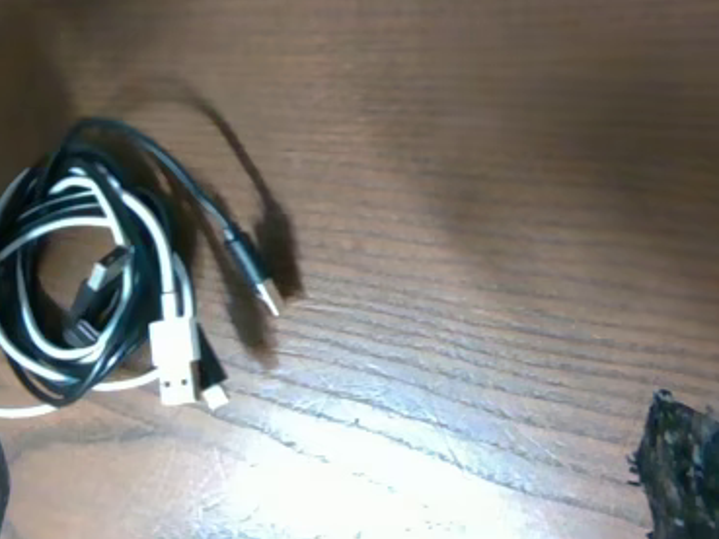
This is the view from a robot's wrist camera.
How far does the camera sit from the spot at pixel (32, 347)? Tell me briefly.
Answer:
8.9 in, roughly.
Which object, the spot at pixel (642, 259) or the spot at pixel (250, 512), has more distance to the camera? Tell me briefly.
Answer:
Looks like the spot at pixel (250, 512).
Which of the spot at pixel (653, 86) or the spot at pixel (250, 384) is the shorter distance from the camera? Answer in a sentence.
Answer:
The nearer one is the spot at pixel (653, 86).
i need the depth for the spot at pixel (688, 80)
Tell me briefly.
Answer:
7.1 in from the camera.
